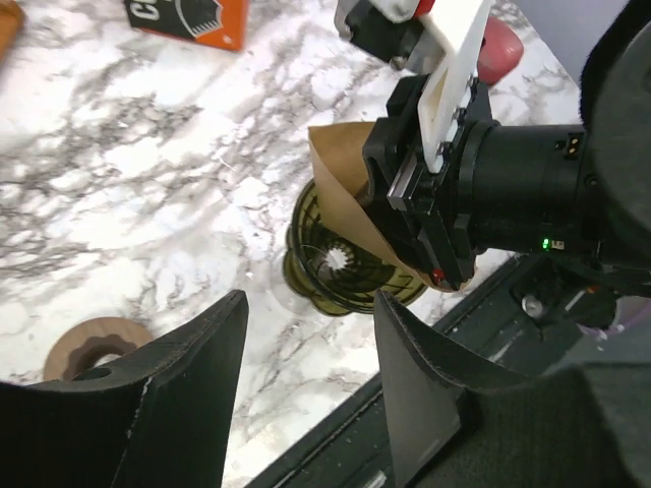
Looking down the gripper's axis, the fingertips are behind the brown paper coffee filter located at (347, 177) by 10.7 cm.
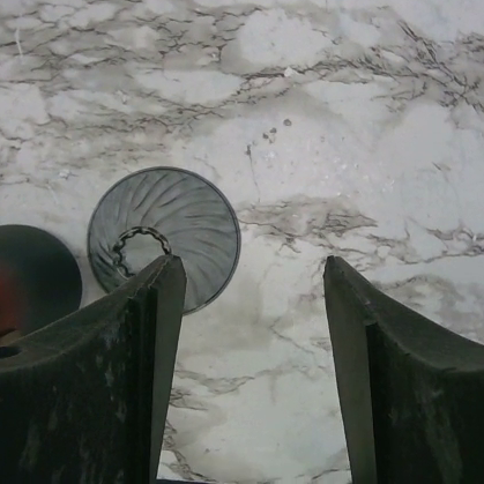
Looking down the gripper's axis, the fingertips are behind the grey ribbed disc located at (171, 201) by 13.6 cm.
